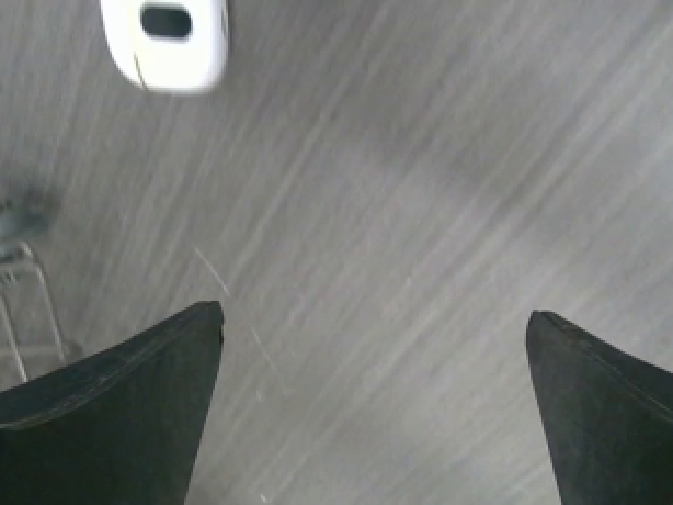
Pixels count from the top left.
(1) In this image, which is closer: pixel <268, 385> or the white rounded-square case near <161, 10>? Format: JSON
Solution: {"estimate": "white rounded-square case near <161, 10>"}
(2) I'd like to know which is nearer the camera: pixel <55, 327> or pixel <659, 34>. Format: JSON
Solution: {"estimate": "pixel <659, 34>"}
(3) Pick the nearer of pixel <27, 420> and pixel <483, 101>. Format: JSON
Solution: {"estimate": "pixel <27, 420>"}
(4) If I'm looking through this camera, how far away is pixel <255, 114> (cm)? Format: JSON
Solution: {"estimate_cm": 23.1}
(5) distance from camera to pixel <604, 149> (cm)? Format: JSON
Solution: {"estimate_cm": 20.7}
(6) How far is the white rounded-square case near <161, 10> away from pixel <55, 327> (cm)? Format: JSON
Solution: {"estimate_cm": 19.4}
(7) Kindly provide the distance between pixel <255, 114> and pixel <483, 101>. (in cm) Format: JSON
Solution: {"estimate_cm": 9.3}
